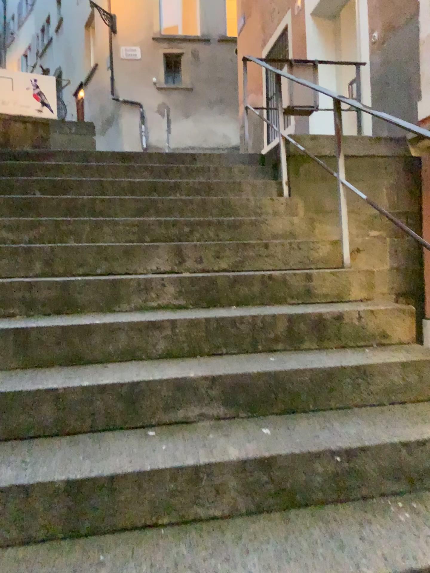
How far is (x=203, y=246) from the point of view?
2.71 meters

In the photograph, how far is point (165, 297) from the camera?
2209 mm

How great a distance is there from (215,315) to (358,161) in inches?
96.4

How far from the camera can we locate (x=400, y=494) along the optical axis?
1.44 meters

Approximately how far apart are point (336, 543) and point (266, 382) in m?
0.57

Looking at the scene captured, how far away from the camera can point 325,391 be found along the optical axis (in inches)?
67.4

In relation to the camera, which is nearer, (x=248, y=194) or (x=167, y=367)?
(x=167, y=367)

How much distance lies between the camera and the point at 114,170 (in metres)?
3.83

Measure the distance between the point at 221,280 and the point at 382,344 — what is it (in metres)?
0.81

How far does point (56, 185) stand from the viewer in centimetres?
341

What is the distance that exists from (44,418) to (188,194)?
84.6 inches

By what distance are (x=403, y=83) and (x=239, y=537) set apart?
3890 millimetres

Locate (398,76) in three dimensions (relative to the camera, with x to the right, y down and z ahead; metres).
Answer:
(1.57, -1.74, 4.04)

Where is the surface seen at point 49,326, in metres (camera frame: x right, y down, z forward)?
(-0.66, 0.19, 1.89)

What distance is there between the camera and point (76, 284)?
2.27m

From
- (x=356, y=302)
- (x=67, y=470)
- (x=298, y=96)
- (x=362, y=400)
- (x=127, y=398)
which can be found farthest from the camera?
(x=298, y=96)

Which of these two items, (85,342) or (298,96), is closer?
(85,342)

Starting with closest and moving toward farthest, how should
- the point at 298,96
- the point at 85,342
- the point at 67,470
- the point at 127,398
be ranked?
the point at 67,470, the point at 127,398, the point at 85,342, the point at 298,96

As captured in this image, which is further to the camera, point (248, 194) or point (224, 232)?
point (248, 194)

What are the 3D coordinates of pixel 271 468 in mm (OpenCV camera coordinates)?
(162, 535, 1354)

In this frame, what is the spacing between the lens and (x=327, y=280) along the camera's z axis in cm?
248

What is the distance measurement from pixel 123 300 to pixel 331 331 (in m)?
0.94

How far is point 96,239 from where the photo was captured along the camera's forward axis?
267 cm
